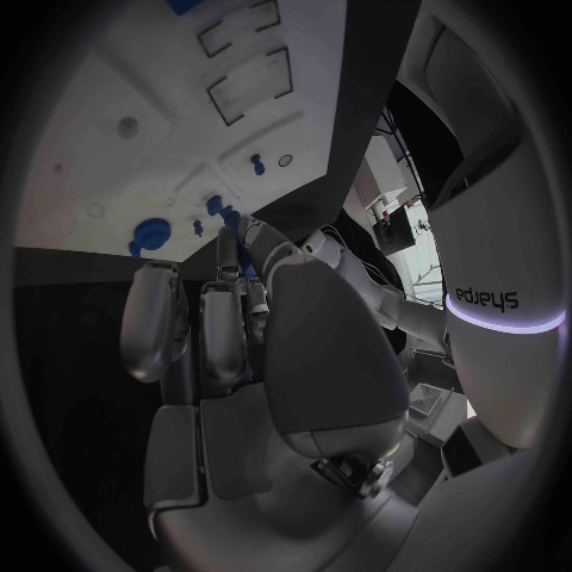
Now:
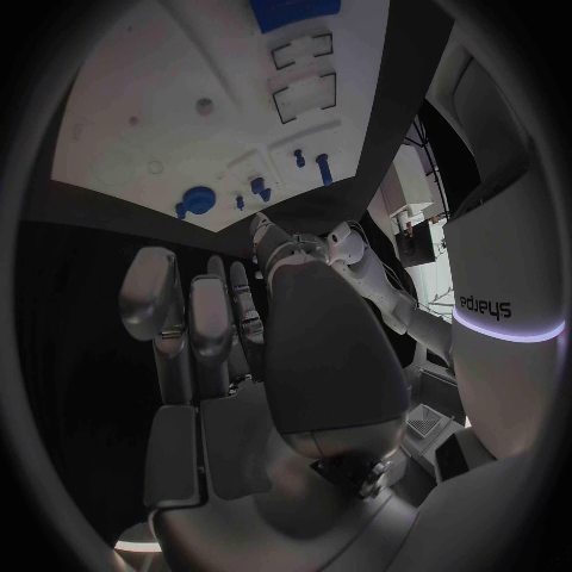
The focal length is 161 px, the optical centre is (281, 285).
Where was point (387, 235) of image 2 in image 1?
[365, 228]
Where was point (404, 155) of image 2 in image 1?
[374, 146]
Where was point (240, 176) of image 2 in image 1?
[192, 199]
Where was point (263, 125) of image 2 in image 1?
[207, 133]
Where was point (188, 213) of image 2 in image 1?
[143, 251]
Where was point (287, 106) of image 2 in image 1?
[232, 104]
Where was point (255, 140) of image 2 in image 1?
[200, 153]
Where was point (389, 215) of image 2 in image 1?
[364, 207]
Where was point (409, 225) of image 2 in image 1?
[385, 214]
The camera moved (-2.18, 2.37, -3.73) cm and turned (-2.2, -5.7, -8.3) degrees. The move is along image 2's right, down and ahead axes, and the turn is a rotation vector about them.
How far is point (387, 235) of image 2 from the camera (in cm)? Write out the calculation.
In image 1: (365, 228)
Lens distortion: too large to triangulate
Depth by eye ≈ 149.8 cm
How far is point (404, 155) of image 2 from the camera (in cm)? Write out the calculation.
In image 1: (374, 146)
Lens distortion: too large to triangulate
Depth by eye ≈ 124.1 cm
